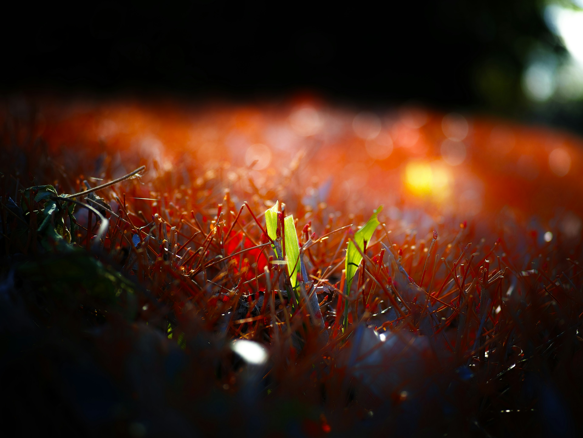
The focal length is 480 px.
I want to know how far the small plant sprout located at (357,254) is from the camera. I need it in inches.

Approx. 6.7 in

